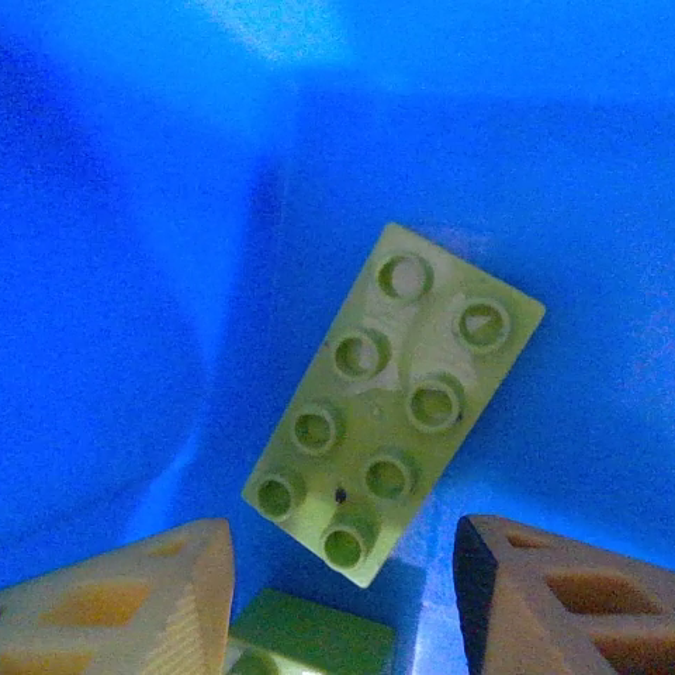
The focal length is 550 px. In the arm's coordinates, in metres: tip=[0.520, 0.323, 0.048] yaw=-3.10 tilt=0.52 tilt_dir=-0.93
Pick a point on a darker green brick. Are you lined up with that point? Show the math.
Darker green brick: pixel (312, 640)
Spot straight below the gripper: (361, 525)
Gap right in the image: about -0.011 m
Gap up in the image: about -0.026 m
Image right, in the arm's axes = (cos(yaw), sin(yaw)) = (cos(-3.10), sin(-3.10)) = (-0.999, -0.042)
Image up, in the arm's axes = (-sin(yaw), cos(yaw)) = (0.042, -0.999)
Move = gap right * image right + gap up * image up = -0.011 * (-0.999, -0.042) + (-0.026) * (0.042, -0.999) = (0.010, 0.026) m
Goal = tip + move = (0.520, 0.323) + (0.010, 0.026) = (0.530, 0.349) m
Length of the move = sqrt(0.010^2 + 0.026^2) = 0.028 m
Lined up (within 0.02 m)? 0.028 >= 0.02, so no
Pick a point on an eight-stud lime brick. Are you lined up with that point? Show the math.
Eight-stud lime brick: pixel (391, 401)
Spot straight below the gripper: (361, 525)
Gap right in the image: about 0.006 m
Gap up in the image: about 0.024 m
Image right, in the arm's axes = (cos(yaw), sin(yaw)) = (cos(-3.10), sin(-3.10)) = (-0.999, -0.042)
Image up, in the arm's axes = (-sin(yaw), cos(yaw)) = (0.042, -0.999)
Move = gap right * image right + gap up * image up = 0.006 * (-0.999, -0.042) + 0.024 * (0.042, -0.999) = (-0.005, -0.024) m
Goal = tip + move = (0.520, 0.323) + (-0.005, -0.024) = (0.515, 0.299) m
Length of the move = sqrt((-0.005)^2 + (-0.024)^2) = 0.025 m
Lined up (within 0.02 m)? 0.025 >= 0.02, so no
